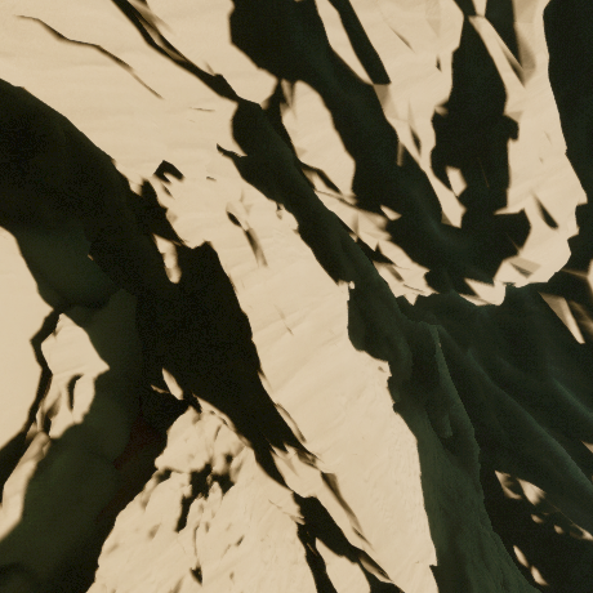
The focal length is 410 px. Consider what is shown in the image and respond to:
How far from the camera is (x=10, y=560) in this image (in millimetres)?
11958

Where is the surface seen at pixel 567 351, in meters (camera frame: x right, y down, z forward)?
(9.30, 1.82, 14.20)

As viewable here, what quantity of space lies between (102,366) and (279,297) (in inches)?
370

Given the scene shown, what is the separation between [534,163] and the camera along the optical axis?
10380 millimetres

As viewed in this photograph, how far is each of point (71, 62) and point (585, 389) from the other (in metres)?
17.6

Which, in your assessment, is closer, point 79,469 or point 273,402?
point 273,402

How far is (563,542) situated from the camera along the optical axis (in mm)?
17296

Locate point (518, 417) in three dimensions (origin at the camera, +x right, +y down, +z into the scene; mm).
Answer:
(10611, 5653, 20048)

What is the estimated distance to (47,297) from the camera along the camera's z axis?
1782 centimetres

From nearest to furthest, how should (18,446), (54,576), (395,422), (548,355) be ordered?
(54,576), (18,446), (548,355), (395,422)

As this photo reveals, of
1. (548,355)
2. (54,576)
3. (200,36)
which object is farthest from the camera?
(548,355)

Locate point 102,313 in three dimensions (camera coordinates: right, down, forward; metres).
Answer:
(-8.77, 0.71, 18.91)

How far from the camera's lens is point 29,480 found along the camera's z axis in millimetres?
13297

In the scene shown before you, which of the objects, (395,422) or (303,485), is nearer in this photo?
(303,485)

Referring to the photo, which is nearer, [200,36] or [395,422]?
[200,36]

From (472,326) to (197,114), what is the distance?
1501 cm

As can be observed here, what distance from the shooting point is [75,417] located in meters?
15.4

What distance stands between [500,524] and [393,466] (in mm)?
5534

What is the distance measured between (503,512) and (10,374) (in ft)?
68.2

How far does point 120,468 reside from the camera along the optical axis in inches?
611

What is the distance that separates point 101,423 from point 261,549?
7223 millimetres

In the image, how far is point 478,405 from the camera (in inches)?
912

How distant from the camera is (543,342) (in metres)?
15.5
